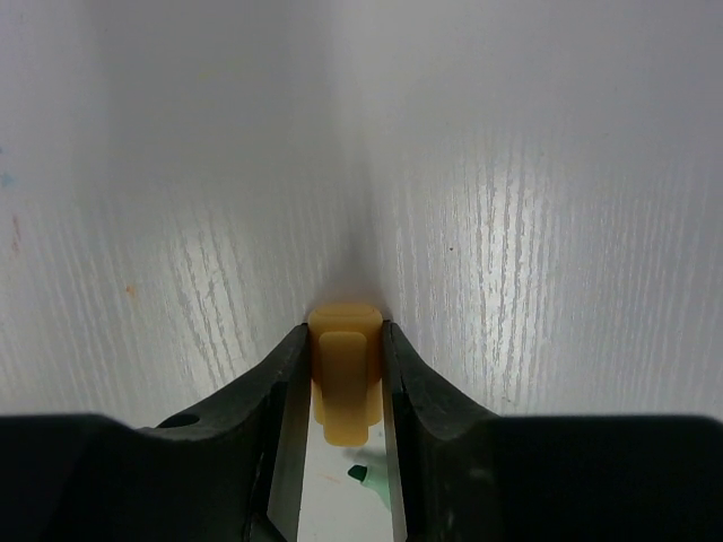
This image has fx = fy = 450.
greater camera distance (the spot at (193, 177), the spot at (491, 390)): The spot at (491, 390)
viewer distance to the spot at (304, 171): 5.2 in
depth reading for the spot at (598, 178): 5.2 in
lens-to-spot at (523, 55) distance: 4.8 in
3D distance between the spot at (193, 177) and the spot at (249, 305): 1.7 in
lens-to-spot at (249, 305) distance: 5.8 in
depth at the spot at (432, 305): 5.7 in
